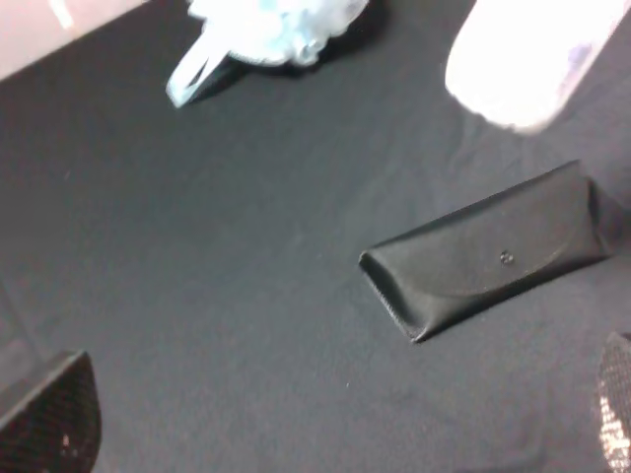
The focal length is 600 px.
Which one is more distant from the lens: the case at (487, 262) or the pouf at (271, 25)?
the pouf
